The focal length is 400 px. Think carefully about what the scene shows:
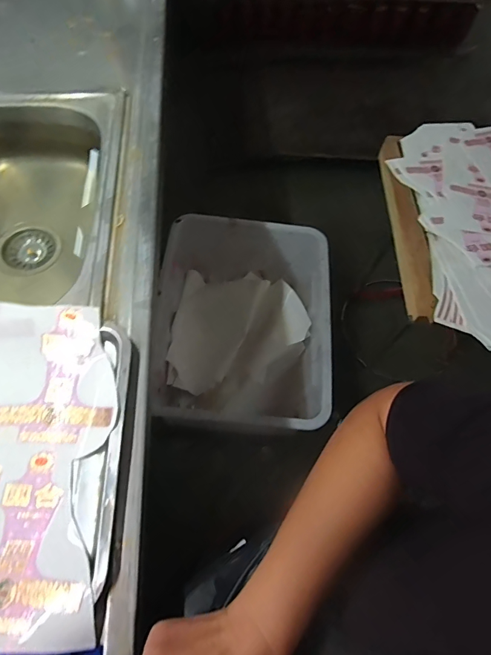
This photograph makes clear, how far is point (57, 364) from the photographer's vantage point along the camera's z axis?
0.441 meters

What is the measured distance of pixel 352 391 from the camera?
3.886 ft

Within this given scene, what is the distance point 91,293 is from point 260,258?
2.607 ft

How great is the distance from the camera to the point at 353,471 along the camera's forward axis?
345 mm

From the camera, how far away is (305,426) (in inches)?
34.30

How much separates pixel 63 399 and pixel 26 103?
1.755 ft

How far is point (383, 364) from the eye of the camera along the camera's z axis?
3.969 feet

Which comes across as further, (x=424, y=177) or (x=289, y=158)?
(x=289, y=158)

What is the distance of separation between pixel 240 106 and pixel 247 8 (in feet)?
1.981

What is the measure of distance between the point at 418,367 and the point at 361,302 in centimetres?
25.8

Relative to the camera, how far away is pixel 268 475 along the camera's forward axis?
111.4cm

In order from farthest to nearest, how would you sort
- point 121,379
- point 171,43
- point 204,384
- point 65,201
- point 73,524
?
point 171,43, point 204,384, point 65,201, point 121,379, point 73,524

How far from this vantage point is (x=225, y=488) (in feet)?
3.596

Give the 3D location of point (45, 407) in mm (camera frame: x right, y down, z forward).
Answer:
(-212, 84, 424)

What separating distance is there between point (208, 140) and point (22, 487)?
166.3 centimetres

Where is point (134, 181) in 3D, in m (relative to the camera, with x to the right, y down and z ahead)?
(-0.163, -0.214, 0.587)

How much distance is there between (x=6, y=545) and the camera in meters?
0.365

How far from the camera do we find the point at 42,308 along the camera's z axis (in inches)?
17.82

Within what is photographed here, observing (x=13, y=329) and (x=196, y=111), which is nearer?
(x=13, y=329)

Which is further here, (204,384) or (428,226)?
(204,384)

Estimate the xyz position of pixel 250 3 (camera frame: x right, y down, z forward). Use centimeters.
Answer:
(2.4, -152.5, 188.5)

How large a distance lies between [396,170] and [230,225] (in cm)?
46.0

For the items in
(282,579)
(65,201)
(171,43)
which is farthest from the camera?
(171,43)
